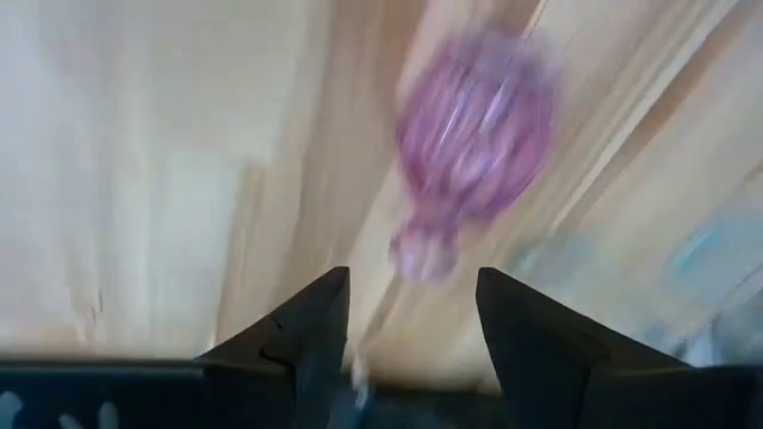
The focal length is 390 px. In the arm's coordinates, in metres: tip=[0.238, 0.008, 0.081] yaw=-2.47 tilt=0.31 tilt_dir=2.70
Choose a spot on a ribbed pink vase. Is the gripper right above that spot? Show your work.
Ribbed pink vase: at (475, 119)
Spot straight below the gripper: (377, 142)
Gap right in the picture ≈ 0.028 m
Gap up in the picture ≈ 0.030 m
Picture right, in the arm's axes = (cos(yaw), sin(yaw)) = (cos(-2.47), sin(-2.47)) = (-0.783, -0.622)
Picture up, in the arm's axes = (-sin(yaw), cos(yaw)) = (0.622, -0.783)
Move = gap right × picture right + gap up × picture up = 0.028 × (-0.783, -0.622) + 0.030 × (0.622, -0.783) = (-0.003, -0.041) m
Goal = tip + move = (0.238, 0.008) + (-0.003, -0.041) = (0.235, -0.033) m
Length of the move = √((-0.003)² + (-0.041)²) = 0.041 m
Lined up (within 0.02 m)? 0.041 ≥ 0.02, so no
